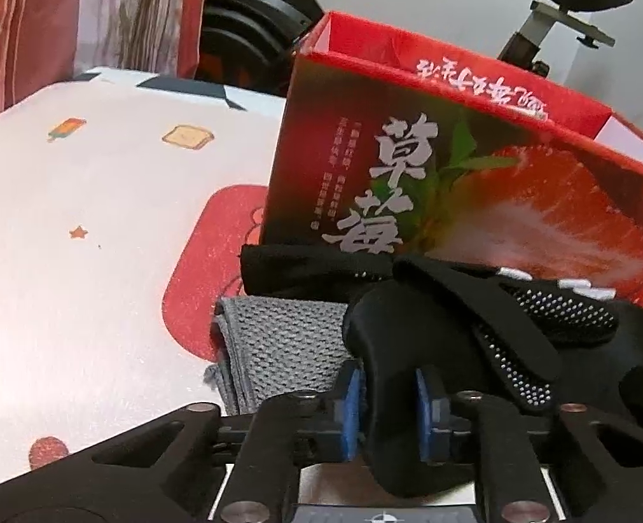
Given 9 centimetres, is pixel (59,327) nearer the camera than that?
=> No
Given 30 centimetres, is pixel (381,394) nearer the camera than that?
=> Yes
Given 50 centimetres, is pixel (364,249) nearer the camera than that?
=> Yes
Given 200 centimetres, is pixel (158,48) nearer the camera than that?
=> Yes
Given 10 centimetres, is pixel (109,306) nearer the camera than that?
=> No
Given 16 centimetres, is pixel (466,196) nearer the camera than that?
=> No
